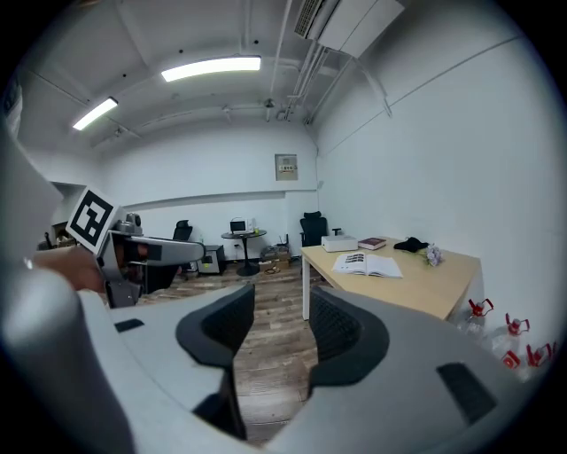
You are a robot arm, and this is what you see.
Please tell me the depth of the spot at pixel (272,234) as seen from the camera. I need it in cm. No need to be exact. about 270 centimeters
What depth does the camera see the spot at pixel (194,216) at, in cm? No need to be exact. about 240 centimeters
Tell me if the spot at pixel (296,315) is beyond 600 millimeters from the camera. yes
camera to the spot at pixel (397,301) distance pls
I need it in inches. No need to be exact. about 14 inches
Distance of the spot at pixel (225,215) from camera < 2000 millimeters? no
